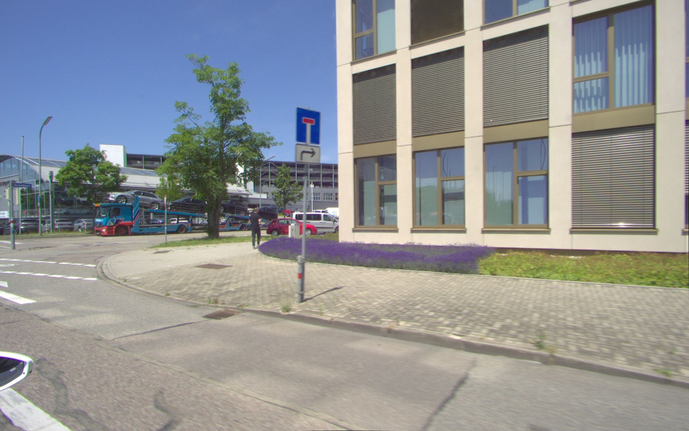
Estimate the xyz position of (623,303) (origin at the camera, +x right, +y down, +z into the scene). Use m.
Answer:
(4.93, 1.38, 6.23)

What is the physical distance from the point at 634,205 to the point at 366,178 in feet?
30.9

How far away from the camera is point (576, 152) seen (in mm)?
11362

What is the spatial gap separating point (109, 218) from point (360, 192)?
2570 centimetres

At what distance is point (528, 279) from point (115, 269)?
12500mm

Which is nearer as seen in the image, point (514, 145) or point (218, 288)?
point (218, 288)

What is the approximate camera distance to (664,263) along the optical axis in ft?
30.0

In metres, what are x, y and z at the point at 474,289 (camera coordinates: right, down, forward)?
(2.74, 1.37, 7.45)

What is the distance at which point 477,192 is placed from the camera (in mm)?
12776

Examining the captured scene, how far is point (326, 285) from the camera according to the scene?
27.6ft

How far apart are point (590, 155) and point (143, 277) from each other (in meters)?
14.0

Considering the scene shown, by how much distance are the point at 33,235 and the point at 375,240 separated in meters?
30.3

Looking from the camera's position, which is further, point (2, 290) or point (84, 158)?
point (84, 158)

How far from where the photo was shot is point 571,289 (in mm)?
7360

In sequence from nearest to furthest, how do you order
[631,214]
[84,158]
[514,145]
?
[631,214], [514,145], [84,158]

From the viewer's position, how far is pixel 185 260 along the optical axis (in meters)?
13.5

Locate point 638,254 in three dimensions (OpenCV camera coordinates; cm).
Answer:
(874, 91, 1050)

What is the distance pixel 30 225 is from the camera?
111ft

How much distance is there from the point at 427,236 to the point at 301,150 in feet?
28.5

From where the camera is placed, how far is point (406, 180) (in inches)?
560

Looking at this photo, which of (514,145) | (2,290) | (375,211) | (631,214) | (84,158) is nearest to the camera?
(2,290)

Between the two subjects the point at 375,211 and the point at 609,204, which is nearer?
the point at 609,204

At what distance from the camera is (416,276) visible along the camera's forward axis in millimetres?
9138
